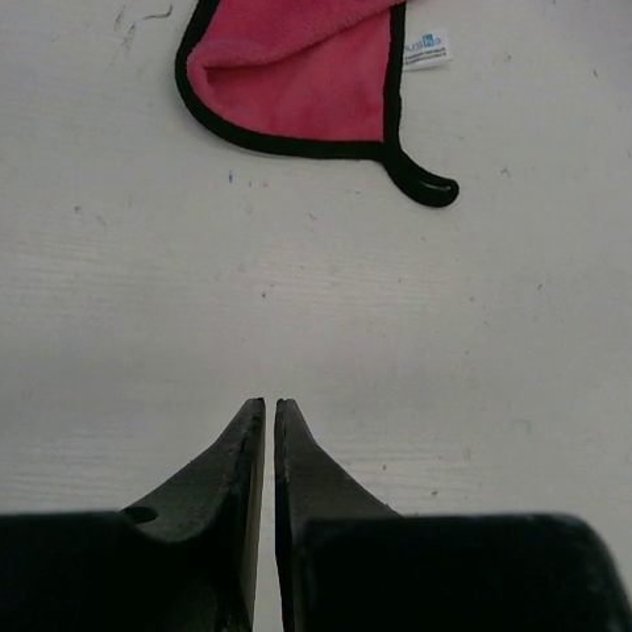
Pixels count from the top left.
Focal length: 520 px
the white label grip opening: 2.5 cm
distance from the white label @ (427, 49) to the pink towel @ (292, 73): 8.1 cm
